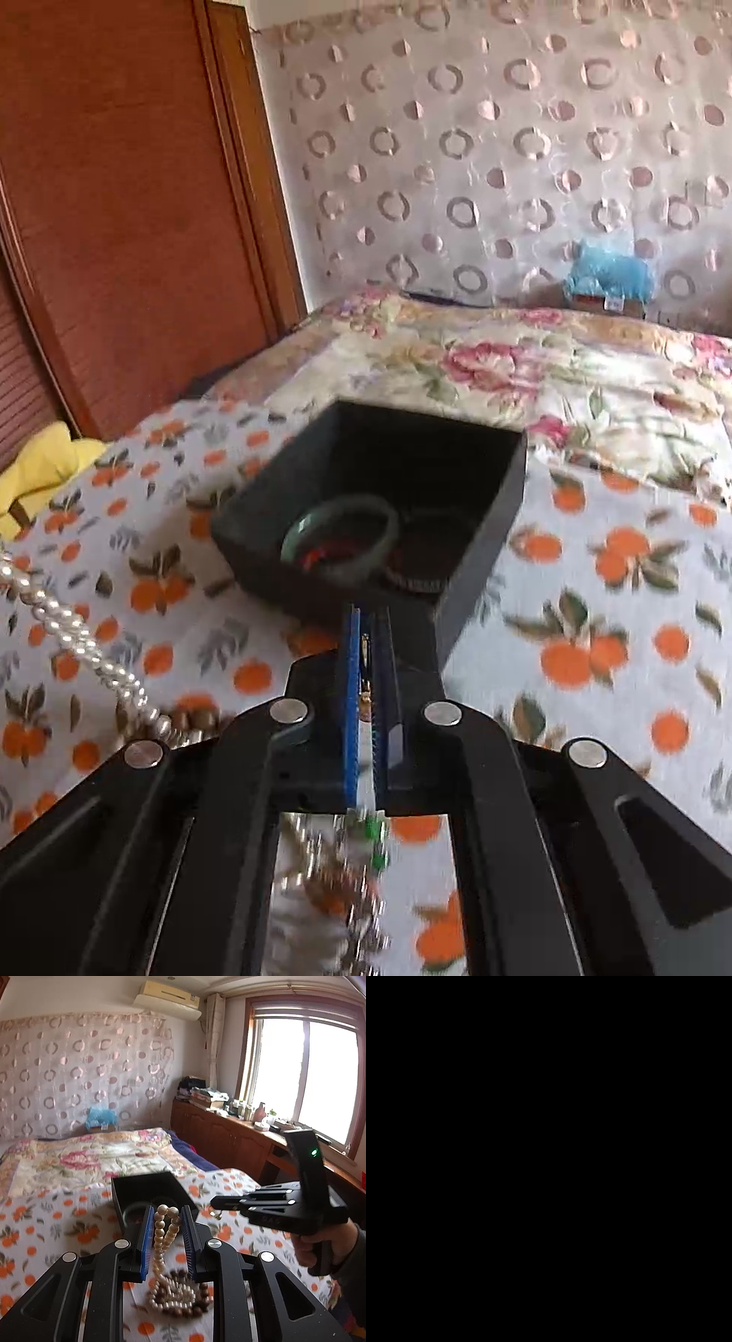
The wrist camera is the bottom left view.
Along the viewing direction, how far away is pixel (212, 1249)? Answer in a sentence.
It's about 70mm away.

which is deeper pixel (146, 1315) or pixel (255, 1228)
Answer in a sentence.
Pixel (255, 1228) is deeper.

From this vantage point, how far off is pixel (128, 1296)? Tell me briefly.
Close to 172mm.

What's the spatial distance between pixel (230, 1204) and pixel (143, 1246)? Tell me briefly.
Around 166mm.

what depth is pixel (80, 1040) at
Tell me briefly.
About 1319mm.

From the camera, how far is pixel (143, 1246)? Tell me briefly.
Roughly 73mm.

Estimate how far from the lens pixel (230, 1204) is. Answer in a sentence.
The depth is 217mm.

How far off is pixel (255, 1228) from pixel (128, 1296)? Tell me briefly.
approx 289mm

